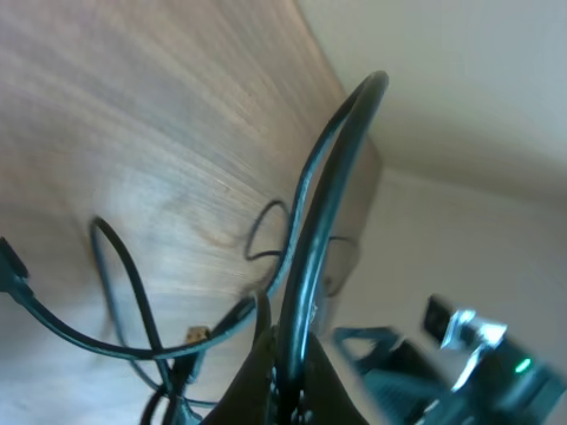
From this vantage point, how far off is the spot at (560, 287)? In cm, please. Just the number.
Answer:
81.7
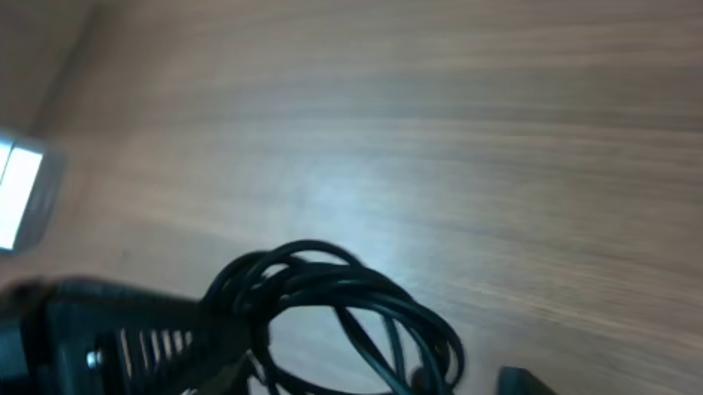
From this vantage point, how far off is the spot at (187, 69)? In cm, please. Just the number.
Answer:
69.3
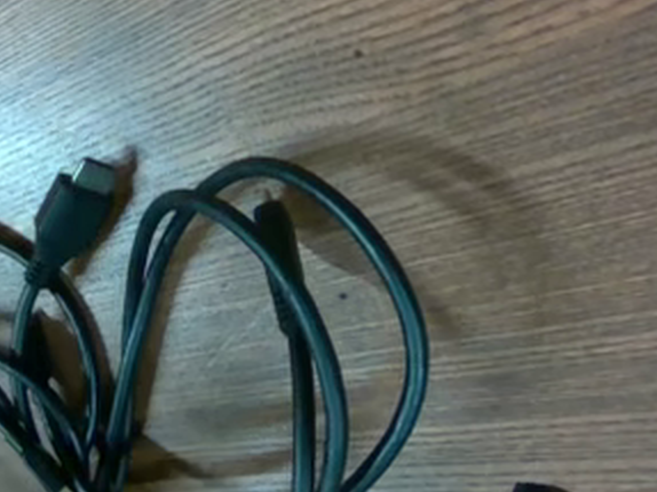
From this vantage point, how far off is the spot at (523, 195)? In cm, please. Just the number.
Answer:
21.0
